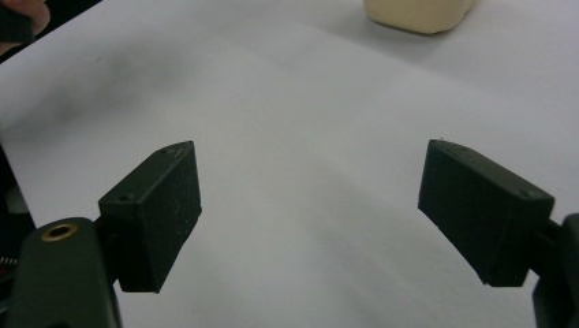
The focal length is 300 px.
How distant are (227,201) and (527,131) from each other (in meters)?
0.192

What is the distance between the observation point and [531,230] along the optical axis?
0.229 feet

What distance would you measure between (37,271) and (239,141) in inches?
6.98

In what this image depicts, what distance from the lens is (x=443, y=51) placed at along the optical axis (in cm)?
22.9

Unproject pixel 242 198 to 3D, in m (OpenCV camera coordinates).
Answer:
(-0.031, 0.023, 0.200)

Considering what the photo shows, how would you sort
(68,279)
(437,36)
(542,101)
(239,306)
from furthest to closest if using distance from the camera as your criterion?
(437,36), (542,101), (239,306), (68,279)

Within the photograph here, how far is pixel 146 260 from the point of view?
0.071 metres

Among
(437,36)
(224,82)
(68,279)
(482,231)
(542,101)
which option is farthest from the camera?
(224,82)

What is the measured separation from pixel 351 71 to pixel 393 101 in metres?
0.048

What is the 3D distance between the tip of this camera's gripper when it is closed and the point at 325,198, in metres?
0.075

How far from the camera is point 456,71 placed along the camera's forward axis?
0.703ft

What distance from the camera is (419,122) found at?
0.198m

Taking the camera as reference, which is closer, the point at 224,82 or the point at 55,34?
the point at 224,82

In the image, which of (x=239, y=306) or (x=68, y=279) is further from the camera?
(x=239, y=306)

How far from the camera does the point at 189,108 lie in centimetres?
26.5

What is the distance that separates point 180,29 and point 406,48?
0.848ft

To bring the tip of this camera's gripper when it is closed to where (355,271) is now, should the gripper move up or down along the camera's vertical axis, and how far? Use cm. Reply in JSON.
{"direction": "down", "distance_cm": 4.9}

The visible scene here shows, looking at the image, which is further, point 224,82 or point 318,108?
point 224,82

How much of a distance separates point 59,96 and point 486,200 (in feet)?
1.381

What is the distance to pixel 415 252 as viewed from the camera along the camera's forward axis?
0.509ft

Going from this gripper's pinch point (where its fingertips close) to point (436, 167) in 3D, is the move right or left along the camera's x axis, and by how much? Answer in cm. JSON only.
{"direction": "right", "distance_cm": 3.8}

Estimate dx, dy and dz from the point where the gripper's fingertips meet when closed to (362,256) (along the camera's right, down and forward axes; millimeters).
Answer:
(31, 42, 49)

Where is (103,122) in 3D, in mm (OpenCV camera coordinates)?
(-182, -42, 289)

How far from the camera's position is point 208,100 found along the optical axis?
265 mm

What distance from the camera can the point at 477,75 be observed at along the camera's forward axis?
0.683 feet

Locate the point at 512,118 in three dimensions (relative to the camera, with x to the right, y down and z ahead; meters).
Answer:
(0.140, -0.029, 0.183)
